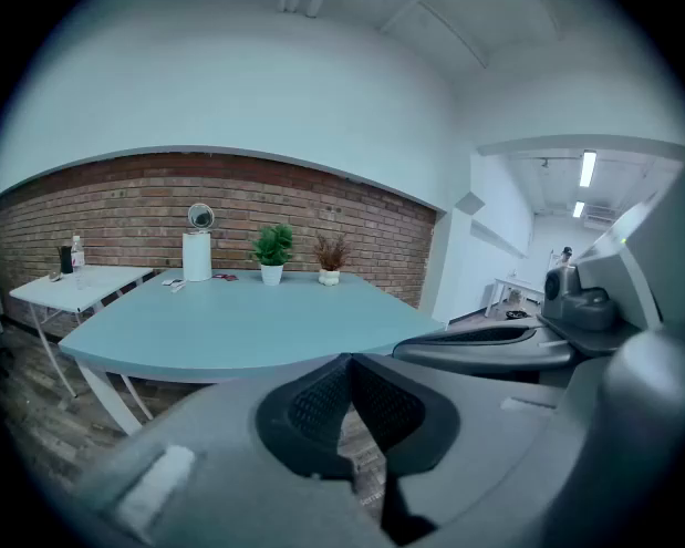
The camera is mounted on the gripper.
How much more remote from the camera is the point at column 465, row 320 than the brown plant @ column 330, row 258?
approx. 1.506 m
Range to the green plant @ column 272, row 251?
approx. 0.674 m
Distance of the point at column 218, row 333 from the lens?
approx. 0.346 m
Give me the direct distance from the brown plant @ column 330, row 258 to the point at column 218, row 333.
approx. 0.564 m
